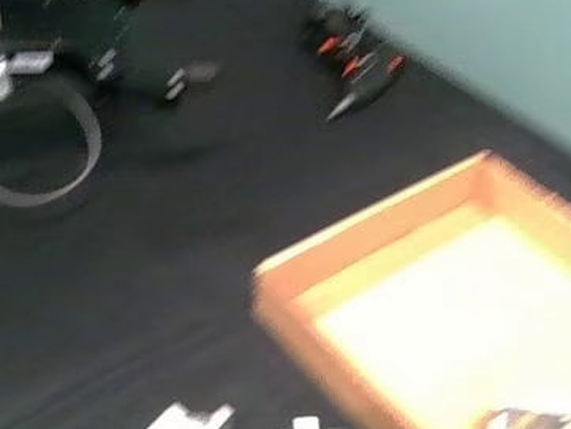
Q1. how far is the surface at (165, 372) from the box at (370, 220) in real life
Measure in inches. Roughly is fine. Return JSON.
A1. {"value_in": 6}

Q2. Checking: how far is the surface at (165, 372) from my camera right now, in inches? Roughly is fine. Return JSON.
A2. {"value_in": 13}

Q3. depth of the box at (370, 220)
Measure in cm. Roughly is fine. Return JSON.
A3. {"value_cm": 40}

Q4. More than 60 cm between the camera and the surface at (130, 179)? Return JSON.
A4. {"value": false}

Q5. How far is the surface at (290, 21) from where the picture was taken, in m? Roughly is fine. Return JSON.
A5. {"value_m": 0.67}

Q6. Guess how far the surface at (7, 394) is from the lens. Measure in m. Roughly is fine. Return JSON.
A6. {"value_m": 0.32}

